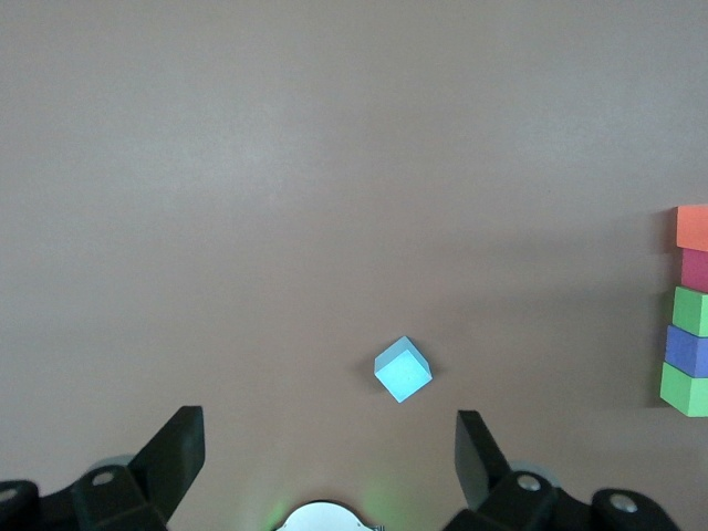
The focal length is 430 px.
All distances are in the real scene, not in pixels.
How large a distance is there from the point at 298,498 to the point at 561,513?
2.396 ft

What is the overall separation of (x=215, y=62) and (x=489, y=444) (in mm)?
634

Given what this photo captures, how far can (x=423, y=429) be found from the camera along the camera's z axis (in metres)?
0.70

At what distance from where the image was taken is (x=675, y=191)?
0.61 metres

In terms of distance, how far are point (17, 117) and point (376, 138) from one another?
52.9 cm

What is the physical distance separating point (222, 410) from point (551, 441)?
540mm

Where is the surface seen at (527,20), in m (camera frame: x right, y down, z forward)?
(0.230, -0.339, 0.577)

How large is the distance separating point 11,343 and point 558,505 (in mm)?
855

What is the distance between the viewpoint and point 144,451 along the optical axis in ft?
0.39

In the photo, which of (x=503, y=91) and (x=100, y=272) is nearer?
(x=503, y=91)

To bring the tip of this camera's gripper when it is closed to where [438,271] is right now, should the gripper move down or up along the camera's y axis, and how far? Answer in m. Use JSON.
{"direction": "up", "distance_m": 0.060}

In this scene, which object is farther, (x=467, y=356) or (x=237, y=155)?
(x=467, y=356)

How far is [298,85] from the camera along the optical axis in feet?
1.98

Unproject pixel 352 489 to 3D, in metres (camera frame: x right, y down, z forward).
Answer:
(-0.009, 0.372, 0.724)

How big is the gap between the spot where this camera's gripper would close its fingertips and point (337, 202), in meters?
0.50

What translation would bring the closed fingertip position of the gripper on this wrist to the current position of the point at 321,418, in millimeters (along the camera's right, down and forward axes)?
(-49, 181, 536)

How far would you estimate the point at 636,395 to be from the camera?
67.4 centimetres

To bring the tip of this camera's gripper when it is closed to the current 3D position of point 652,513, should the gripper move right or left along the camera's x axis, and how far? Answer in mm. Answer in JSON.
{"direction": "right", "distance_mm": 74}

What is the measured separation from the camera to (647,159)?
60.7 cm

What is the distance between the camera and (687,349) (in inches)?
24.05

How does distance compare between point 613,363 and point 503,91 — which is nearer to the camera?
point 503,91

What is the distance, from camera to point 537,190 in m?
0.62

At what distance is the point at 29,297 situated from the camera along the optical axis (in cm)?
67.7

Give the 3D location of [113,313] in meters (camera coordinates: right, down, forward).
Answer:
(-0.388, 0.069, 0.678)

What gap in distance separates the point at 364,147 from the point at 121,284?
0.43 m
